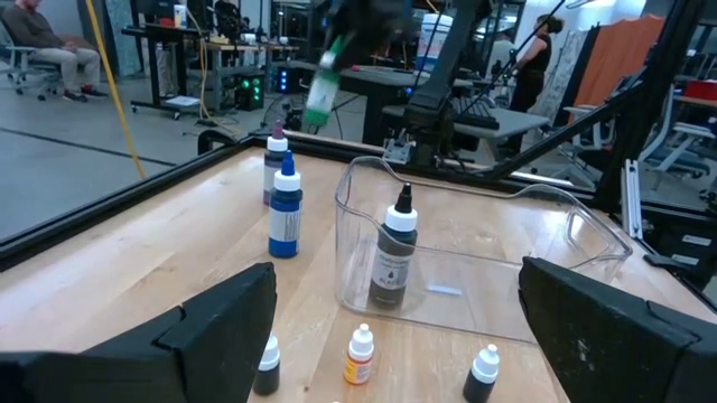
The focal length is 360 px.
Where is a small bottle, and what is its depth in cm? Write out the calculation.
Location: (392, 259)
Opposite edges: (383, 308), (408, 183)
Apparent size = √((408 − 383)² + (308 − 183)²) = 127 px
Physical size ≈ 11.9 cm
Distance from the camera = focal length × physical size ÷ apparent size = 360 × 11.9 ÷ 127 = 33.7 cm
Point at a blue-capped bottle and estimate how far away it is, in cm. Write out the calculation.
Location: (287, 195)
Opposite edges: (282, 258), (289, 151)
Apparent size = √((289 − 282)² + (258 − 151)²) = 107 px
Physical size ≈ 11.6 cm
Distance from the camera = focal length × physical size ÷ apparent size = 360 × 11.6 ÷ 107 = 39.0 cm
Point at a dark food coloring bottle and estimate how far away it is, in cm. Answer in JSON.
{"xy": [484, 369], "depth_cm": 25.4}
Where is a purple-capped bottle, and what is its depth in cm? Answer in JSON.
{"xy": [277, 143], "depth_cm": 47.9}
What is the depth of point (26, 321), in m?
0.278
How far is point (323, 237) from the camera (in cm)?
45.7
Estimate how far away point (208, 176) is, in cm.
58.8
